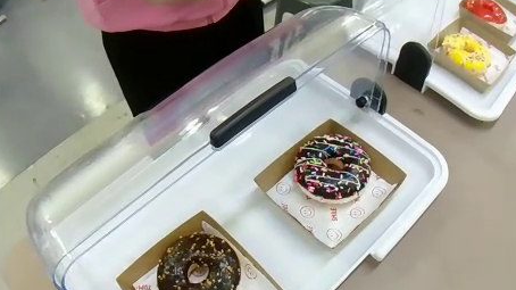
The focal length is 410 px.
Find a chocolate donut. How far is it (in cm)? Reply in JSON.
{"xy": [200, 249], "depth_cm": 44.2}
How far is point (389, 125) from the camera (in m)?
0.521
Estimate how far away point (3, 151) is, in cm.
184.5
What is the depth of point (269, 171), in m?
0.497
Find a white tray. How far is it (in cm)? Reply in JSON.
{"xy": [218, 177], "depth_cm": 53.1}
